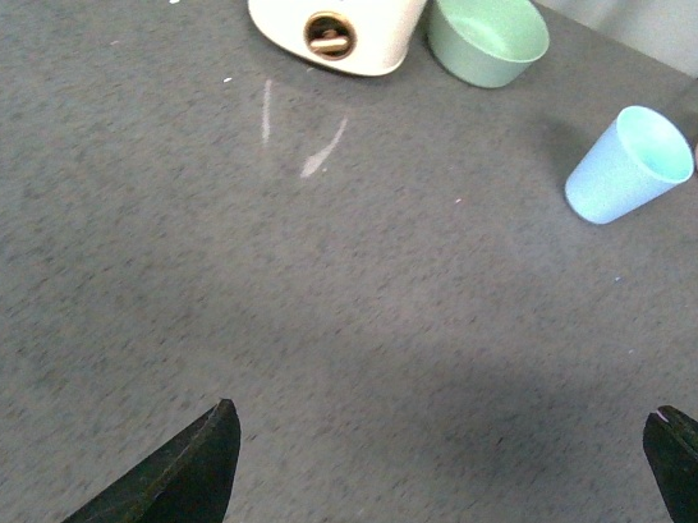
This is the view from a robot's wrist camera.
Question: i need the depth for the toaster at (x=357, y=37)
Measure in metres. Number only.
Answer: 0.380

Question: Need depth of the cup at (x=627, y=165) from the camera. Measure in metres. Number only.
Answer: 0.383

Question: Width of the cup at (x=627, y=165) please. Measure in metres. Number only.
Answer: 0.063

